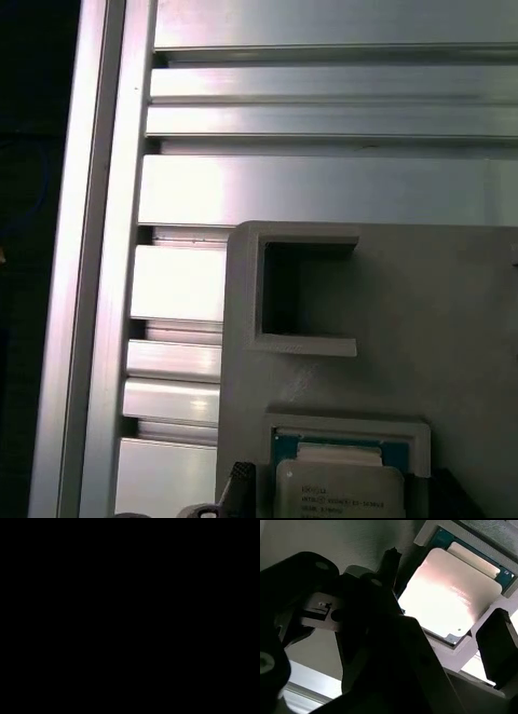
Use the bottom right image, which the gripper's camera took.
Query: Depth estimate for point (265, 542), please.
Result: Roughly 15.0 centimetres.
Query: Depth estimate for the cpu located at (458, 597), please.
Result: Roughly 13.9 centimetres.
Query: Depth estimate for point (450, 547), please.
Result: Roughly 12.7 centimetres.
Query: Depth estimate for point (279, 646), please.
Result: Roughly 7.2 centimetres.
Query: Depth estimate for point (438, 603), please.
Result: Roughly 14.2 centimetres.
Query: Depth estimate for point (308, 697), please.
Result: Roughly 22.6 centimetres.
